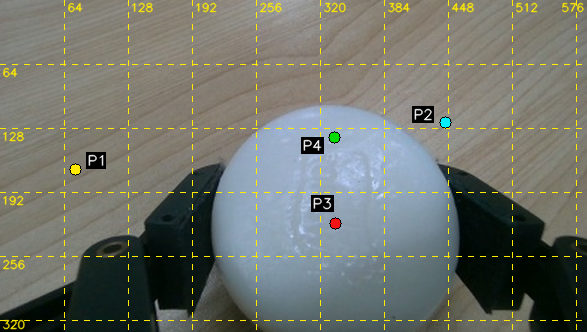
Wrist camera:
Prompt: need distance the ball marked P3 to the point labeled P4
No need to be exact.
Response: Approx. 2 centimeters.

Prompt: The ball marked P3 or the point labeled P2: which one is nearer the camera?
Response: The ball marked P3.

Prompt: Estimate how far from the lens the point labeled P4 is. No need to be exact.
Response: Approx. 7 centimeters.

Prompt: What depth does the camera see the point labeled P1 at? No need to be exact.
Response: Approx. 11 centimeters.

